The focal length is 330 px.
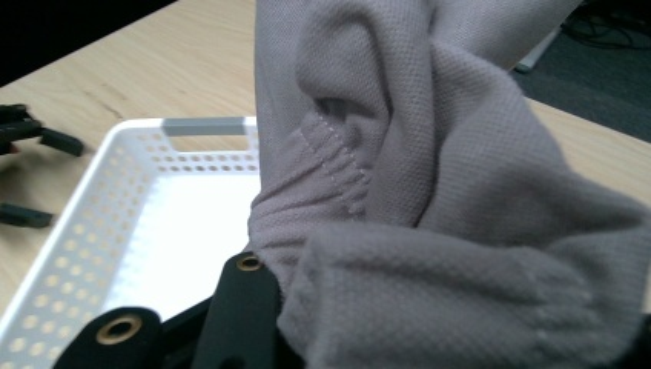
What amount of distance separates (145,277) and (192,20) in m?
0.457

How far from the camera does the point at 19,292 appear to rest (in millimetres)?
222

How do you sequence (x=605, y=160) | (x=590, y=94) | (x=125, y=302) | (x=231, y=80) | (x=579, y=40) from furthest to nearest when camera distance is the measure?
(x=579, y=40) → (x=590, y=94) → (x=231, y=80) → (x=605, y=160) → (x=125, y=302)

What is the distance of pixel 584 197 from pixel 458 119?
29 mm

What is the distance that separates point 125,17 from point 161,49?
234 millimetres

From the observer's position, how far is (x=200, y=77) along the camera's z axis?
474 millimetres

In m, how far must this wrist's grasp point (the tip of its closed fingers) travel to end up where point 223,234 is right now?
0.244

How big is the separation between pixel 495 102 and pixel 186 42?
1.868 ft

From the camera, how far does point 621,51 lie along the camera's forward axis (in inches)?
62.03

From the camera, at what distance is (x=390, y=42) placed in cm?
7.5

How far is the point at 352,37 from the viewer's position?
0.080 m

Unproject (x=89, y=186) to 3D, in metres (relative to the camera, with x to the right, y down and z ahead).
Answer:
(-0.196, 0.002, 0.276)

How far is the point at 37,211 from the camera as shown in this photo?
1.057 ft

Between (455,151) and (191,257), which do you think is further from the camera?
(191,257)

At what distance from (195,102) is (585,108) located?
155.5cm

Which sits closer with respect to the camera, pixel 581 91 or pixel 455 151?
pixel 455 151

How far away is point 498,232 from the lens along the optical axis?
69 millimetres

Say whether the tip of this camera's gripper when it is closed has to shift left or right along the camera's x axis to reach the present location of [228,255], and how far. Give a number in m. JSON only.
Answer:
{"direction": "left", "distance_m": 0.100}

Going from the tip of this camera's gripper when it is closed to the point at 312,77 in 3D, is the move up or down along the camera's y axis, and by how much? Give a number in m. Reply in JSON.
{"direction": "up", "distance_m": 0.034}

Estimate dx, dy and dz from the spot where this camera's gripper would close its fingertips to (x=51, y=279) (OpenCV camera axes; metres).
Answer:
(-0.207, 0.062, 0.127)

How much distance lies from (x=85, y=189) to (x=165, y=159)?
0.088 metres

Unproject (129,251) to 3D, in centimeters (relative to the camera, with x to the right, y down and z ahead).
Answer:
(-18.9, 6.5, 32.1)

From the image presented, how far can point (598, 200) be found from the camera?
0.061m

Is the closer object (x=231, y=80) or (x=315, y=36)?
(x=315, y=36)

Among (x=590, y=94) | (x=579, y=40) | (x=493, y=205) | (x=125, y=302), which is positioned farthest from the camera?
(x=579, y=40)

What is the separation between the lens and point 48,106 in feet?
1.478

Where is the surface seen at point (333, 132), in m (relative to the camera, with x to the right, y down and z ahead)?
(0.002, -0.014, 0.089)
